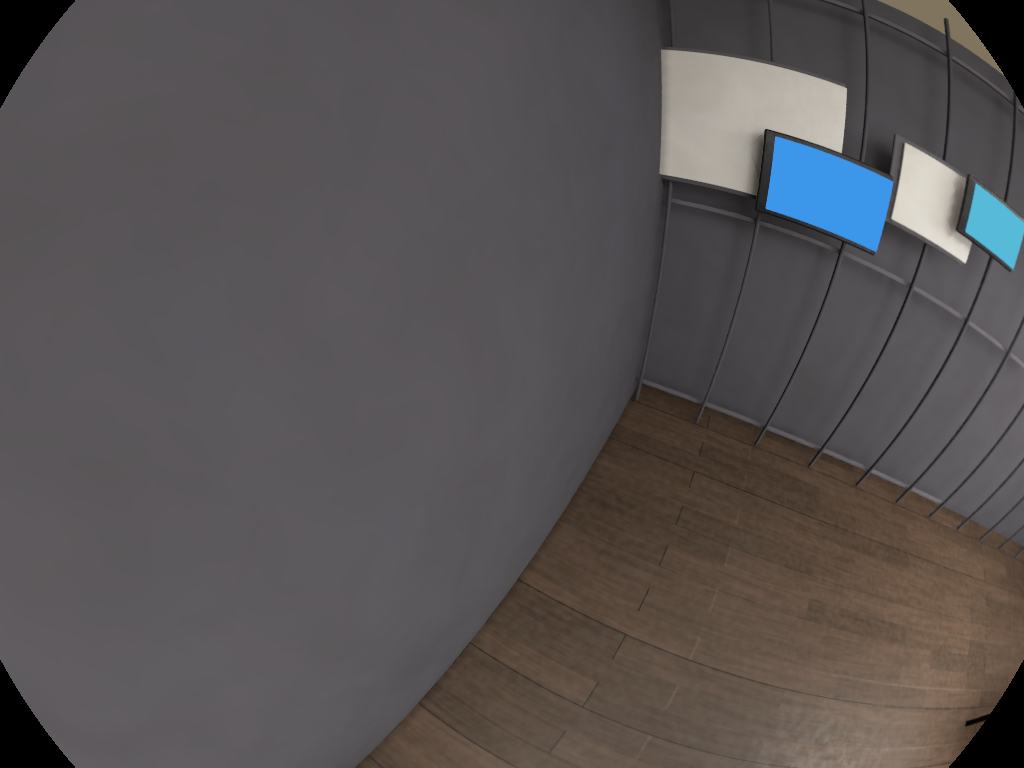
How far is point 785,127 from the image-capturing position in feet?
3.006

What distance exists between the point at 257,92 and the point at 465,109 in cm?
31.8

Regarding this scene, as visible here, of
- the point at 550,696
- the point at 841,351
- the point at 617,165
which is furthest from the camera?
the point at 841,351

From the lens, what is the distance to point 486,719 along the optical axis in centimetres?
105.9

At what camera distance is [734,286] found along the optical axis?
178.3 centimetres

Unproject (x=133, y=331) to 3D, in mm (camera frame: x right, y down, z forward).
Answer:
(-347, -48, 183)

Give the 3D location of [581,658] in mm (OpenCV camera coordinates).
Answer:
(325, 1285, 1267)

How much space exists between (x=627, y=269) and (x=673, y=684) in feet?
6.365

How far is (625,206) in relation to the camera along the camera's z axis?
1.142 meters

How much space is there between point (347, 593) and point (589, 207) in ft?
3.652

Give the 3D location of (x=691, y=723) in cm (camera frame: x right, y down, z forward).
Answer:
(82.3, 155.7, 90.6)

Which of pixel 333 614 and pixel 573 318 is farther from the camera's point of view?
pixel 573 318

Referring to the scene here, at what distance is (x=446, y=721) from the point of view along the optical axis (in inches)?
41.21

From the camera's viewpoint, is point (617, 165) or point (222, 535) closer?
point (222, 535)

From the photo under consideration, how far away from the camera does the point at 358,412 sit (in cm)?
47.3

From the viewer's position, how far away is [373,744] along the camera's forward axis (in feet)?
2.863

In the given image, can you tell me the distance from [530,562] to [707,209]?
2.088 m

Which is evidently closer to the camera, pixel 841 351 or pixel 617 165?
pixel 617 165

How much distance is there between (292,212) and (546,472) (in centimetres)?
123.2

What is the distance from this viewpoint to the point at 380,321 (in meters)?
0.456

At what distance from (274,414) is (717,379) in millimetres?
2563

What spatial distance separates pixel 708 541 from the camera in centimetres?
163.1

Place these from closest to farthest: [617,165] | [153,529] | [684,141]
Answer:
[153,529] < [617,165] < [684,141]
